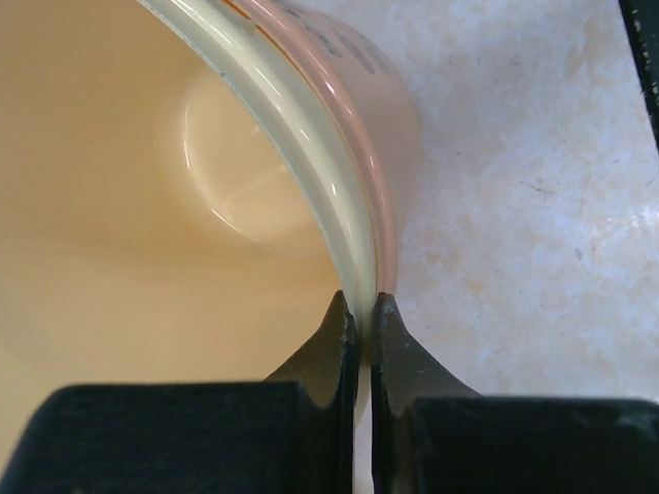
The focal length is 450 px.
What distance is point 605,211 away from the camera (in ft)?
1.193

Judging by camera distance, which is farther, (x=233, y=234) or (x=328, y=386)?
(x=233, y=234)

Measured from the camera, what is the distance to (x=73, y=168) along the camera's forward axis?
0.804 feet

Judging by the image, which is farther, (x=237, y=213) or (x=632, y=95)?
(x=632, y=95)

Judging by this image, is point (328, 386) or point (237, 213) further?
point (237, 213)

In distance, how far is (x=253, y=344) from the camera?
0.235 m

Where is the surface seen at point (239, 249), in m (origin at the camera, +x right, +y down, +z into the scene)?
(-0.052, 0.002, 0.267)

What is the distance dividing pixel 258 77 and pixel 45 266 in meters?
0.206

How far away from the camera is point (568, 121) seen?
370mm

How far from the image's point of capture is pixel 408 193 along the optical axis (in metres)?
0.441

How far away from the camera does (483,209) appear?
0.412 meters

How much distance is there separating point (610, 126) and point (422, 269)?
21.0 centimetres

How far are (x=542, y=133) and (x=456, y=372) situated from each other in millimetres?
244

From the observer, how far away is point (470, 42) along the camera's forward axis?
0.401 metres

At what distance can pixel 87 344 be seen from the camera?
0.248 metres

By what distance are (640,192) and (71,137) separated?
16.08 inches

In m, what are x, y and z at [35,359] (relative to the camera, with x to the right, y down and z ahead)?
(-0.149, 0.058, 0.238)

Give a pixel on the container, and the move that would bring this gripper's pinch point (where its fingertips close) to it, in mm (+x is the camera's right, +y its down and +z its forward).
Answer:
[128,206], offset (-126, -42, 114)
